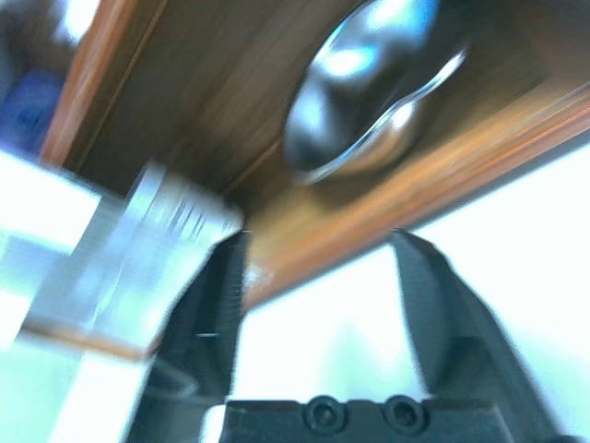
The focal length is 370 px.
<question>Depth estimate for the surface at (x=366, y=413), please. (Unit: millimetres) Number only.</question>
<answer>63</answer>
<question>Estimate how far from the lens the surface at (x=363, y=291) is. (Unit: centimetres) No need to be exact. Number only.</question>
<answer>18</answer>
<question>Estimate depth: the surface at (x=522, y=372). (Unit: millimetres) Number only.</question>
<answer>66</answer>
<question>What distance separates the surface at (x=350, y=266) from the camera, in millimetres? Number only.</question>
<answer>195</answer>
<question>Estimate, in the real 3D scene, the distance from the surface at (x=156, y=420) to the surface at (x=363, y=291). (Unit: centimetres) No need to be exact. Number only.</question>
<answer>13</answer>
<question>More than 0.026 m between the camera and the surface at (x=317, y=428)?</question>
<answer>yep</answer>
